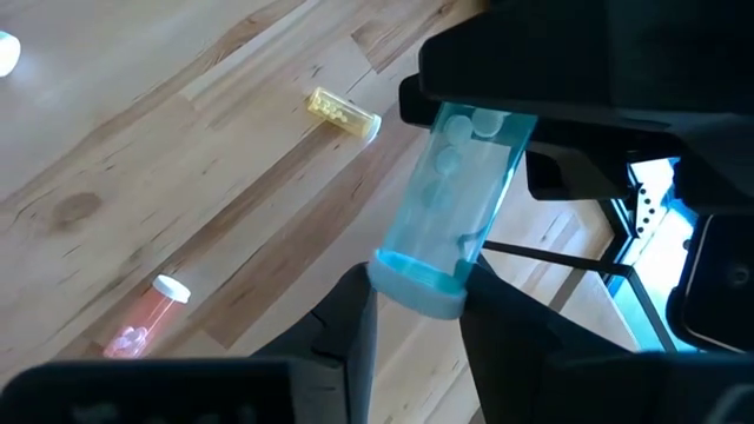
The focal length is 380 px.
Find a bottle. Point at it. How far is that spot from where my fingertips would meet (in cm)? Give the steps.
Where the fingertips would meet: pixel (422, 277), depth ≈ 10.9 cm
Bottle: pixel (420, 265), depth ≈ 9.1 cm
Forward = object depth − fingertip depth = 9.1 − 10.9 = -1.8 cm
Right of the fingertips ≈ -0.2 cm
Down from the fingertips ≈ -0.6 cm
Distance = √(forward² + right² + down²) = √((-1.8)² + (-0.2)² + (-0.6)²) = 1.9 cm
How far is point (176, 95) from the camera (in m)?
0.285
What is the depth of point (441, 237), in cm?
9.2
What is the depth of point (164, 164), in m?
0.284
